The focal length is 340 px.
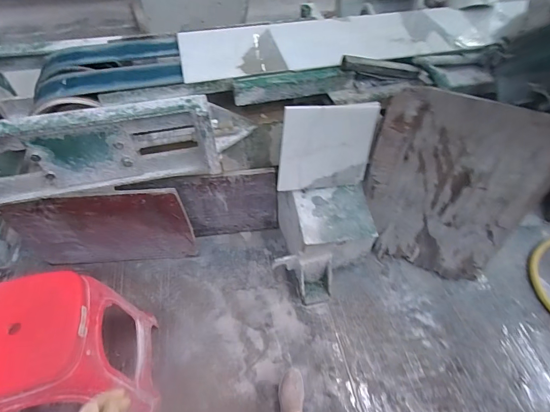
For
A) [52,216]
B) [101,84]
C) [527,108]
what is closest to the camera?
[527,108]

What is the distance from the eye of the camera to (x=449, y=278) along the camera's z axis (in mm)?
1374

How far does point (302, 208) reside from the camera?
45.65 inches

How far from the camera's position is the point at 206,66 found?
1015mm

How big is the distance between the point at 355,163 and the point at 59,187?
3.090ft

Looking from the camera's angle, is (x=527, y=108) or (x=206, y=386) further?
(x=206, y=386)

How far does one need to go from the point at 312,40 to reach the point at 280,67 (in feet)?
0.650

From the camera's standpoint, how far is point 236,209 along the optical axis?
140.3cm

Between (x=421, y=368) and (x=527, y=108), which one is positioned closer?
(x=527, y=108)

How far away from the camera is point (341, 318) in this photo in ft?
4.264

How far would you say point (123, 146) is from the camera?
1.000 m

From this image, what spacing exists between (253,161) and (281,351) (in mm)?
696

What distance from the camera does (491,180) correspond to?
3.398 ft

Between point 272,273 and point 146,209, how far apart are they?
55.4 centimetres

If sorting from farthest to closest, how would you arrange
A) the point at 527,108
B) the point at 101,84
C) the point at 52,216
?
the point at 52,216 → the point at 101,84 → the point at 527,108

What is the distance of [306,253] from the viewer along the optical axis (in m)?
1.168

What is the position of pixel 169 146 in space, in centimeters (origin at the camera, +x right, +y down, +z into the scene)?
(-33.1, -18.9, 108.5)

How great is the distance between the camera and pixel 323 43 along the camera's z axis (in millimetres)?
1101

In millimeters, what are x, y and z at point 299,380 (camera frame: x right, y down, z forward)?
(82, 568, 1093)

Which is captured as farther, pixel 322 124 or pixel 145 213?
pixel 145 213

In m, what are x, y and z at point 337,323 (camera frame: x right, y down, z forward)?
(0.243, 0.454, 1.288)

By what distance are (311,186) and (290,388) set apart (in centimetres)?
67.3

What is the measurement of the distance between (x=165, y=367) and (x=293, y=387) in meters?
0.471
